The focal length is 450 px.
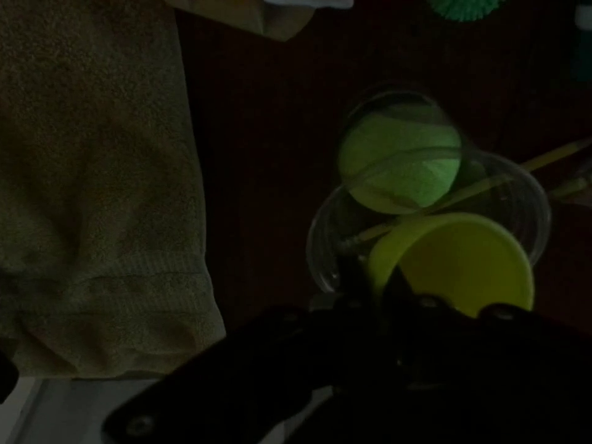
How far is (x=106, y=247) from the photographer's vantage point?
311 millimetres

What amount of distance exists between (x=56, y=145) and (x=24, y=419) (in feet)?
3.601

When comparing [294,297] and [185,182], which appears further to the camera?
[294,297]

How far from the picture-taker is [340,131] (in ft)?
0.875

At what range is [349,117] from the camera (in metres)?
0.252

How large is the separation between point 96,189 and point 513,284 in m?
0.240

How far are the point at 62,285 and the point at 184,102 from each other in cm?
19.3

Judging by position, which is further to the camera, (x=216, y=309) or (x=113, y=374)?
(x=113, y=374)

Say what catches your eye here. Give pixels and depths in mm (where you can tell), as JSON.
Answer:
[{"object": "yellow bowl", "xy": [468, 262]}, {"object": "thin stick", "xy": [564, 150], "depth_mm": 272}, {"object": "see-through cup", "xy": [539, 206]}, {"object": "green ball", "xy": [401, 161], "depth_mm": 202}]

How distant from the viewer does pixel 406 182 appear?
0.207 meters

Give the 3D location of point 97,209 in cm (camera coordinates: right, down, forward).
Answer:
(-12.9, -0.8, 29.2)

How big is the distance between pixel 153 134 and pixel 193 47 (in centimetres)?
5.4

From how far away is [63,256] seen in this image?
321 millimetres

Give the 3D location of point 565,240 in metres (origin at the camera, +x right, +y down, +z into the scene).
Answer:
(0.190, 0.013, 0.323)

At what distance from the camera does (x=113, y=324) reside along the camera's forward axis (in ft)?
1.227

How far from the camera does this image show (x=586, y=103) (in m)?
0.254

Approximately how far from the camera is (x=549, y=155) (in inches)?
10.81

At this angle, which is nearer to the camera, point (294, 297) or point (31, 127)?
point (31, 127)
